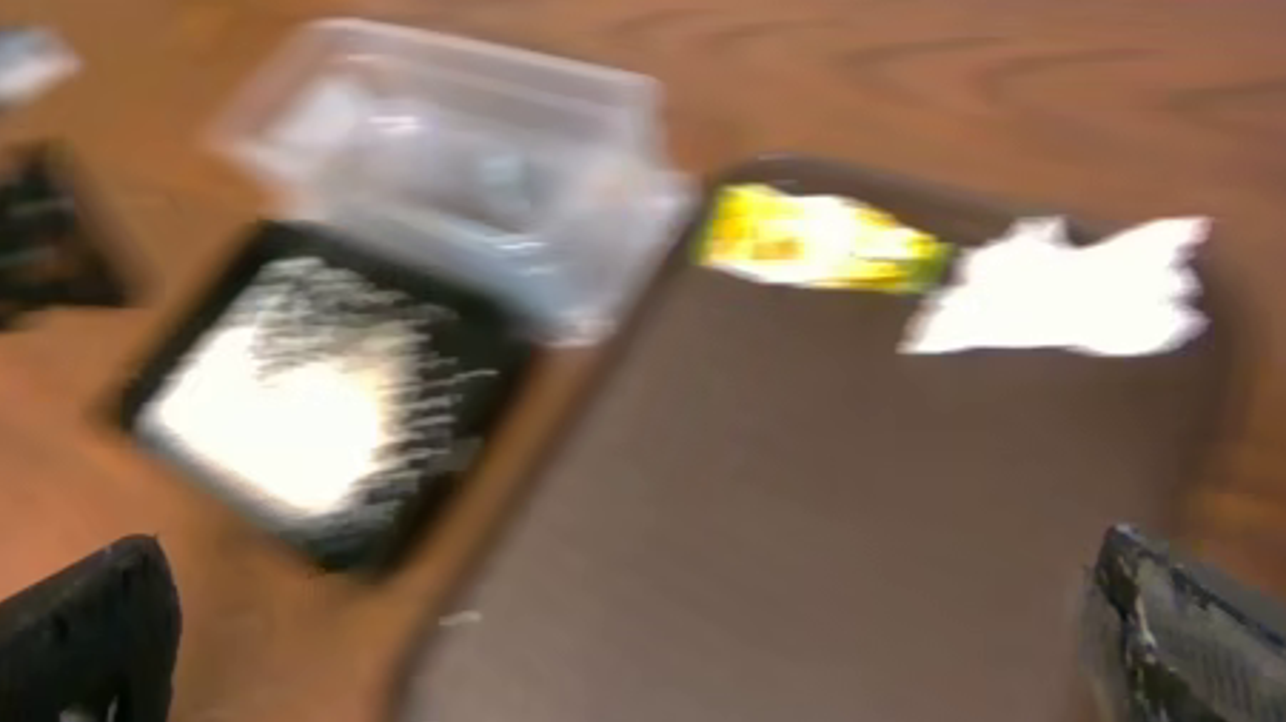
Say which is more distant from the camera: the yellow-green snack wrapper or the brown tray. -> the yellow-green snack wrapper
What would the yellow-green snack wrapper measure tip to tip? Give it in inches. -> It's 5.7 inches long.
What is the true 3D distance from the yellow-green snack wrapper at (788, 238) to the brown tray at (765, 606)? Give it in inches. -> About 8.4 inches.
